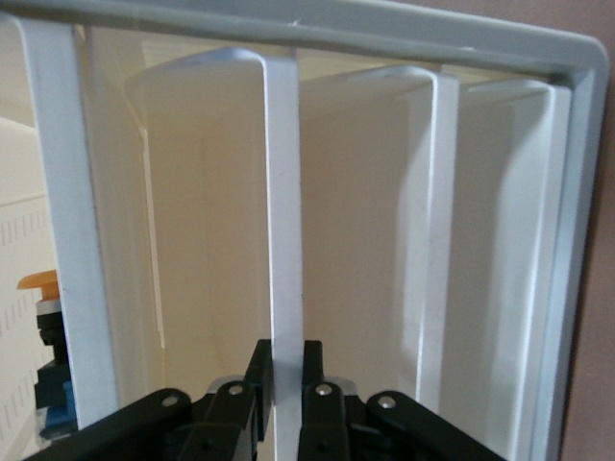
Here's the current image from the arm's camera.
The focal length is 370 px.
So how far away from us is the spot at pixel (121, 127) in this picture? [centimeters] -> 15.9 centimeters
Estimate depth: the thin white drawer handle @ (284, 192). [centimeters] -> 12.9 centimeters
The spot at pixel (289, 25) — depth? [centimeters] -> 11.4 centimeters
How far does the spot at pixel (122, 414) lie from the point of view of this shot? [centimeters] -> 10.3 centimeters
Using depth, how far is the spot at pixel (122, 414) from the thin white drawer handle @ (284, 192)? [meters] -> 0.082 meters
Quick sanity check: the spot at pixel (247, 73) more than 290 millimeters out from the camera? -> nope
